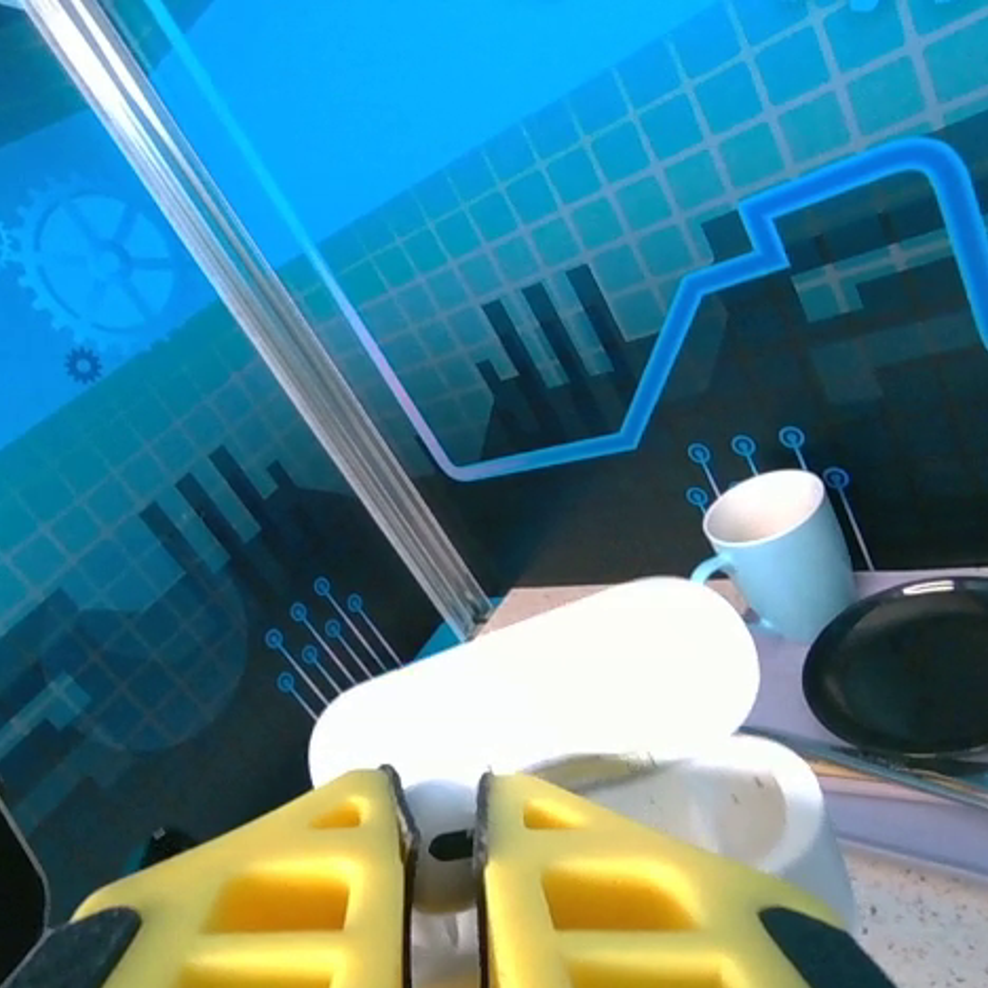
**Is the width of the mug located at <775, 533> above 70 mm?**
Yes

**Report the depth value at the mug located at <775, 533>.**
59.0 cm or so.

